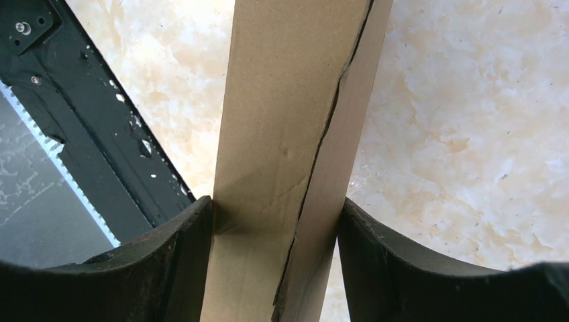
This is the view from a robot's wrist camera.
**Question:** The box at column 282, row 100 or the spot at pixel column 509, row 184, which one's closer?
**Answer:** the box at column 282, row 100

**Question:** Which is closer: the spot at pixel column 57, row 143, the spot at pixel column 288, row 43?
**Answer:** the spot at pixel column 288, row 43

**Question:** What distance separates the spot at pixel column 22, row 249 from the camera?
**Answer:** 38.6 cm

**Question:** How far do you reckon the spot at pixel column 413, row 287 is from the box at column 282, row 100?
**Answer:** 7.9 cm

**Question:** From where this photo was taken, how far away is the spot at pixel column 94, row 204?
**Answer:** 35.6 cm

